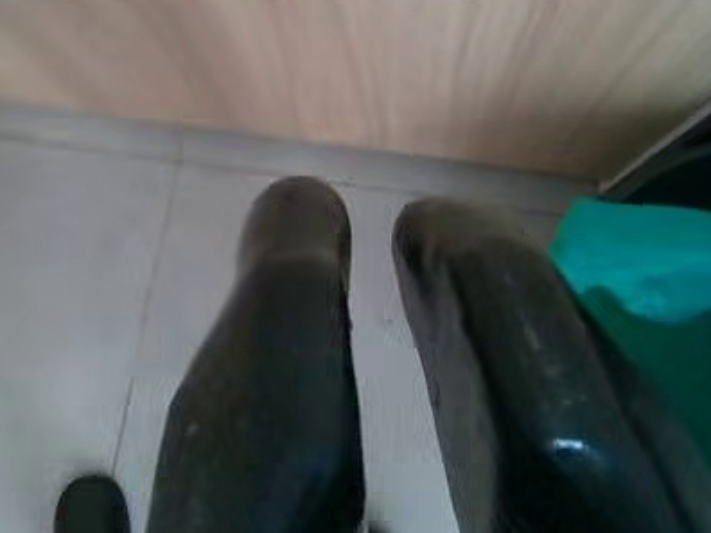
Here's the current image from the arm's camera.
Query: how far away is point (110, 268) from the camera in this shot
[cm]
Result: The camera is 71.3 centimetres from point (110, 268).
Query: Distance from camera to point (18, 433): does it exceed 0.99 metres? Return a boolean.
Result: False
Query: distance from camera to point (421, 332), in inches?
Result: Somewhere near 3.6 inches.
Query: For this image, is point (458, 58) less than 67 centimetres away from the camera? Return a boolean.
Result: True
